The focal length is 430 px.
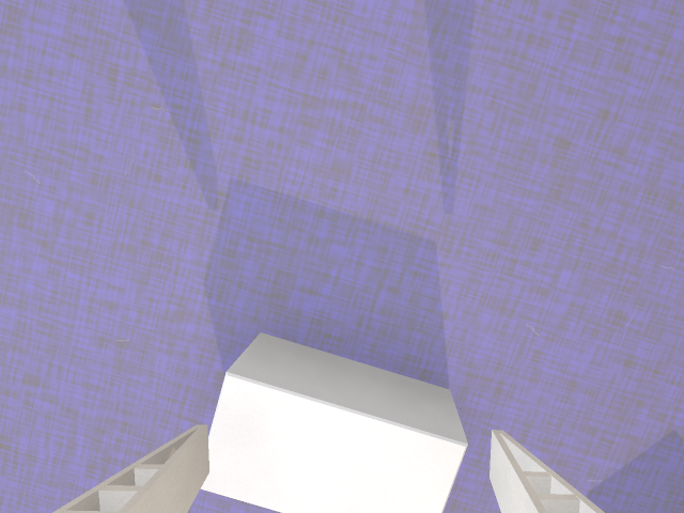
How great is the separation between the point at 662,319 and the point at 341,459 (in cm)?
15.1

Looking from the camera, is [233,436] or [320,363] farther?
[320,363]

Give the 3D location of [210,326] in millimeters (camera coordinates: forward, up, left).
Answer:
(202, -32, 59)

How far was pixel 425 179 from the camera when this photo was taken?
0.183 m

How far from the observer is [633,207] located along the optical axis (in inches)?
6.92

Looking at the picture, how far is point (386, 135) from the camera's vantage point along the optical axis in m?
0.182

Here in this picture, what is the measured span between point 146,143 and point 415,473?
171 millimetres

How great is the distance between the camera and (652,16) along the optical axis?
0.165 metres

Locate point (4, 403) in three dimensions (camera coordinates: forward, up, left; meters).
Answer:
(0.217, -0.069, 0.157)

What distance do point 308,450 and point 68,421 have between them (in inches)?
5.12

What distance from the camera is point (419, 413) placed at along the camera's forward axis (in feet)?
0.541

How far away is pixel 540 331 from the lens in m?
0.187

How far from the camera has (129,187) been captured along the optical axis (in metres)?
0.196

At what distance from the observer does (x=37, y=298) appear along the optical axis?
0.208 metres

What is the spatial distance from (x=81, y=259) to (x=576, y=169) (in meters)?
0.219

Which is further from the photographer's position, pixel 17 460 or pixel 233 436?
pixel 17 460

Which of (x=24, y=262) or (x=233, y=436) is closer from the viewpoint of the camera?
(x=233, y=436)

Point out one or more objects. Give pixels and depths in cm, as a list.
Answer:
- box (330,435): 15.6 cm
